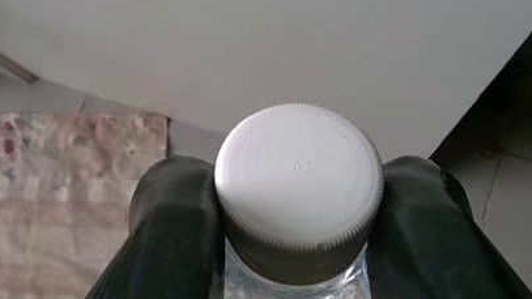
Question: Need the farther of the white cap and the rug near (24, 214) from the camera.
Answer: rug

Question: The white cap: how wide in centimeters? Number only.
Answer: 2.6

